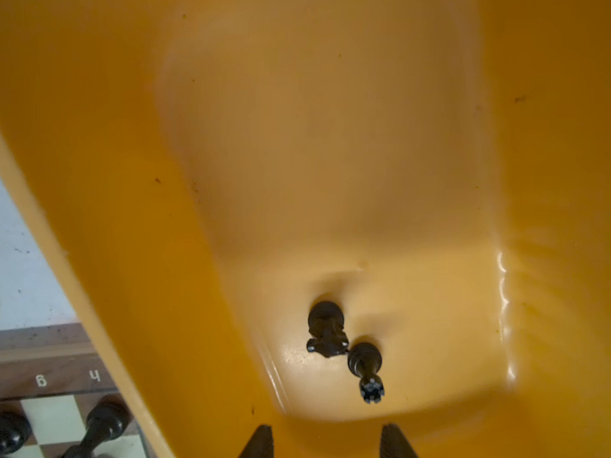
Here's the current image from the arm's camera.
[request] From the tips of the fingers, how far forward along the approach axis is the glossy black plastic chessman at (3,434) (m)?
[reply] 0.034 m
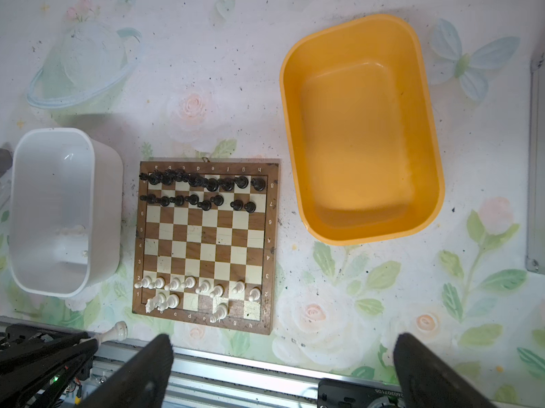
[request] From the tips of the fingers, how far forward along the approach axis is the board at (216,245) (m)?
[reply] 0.238 m
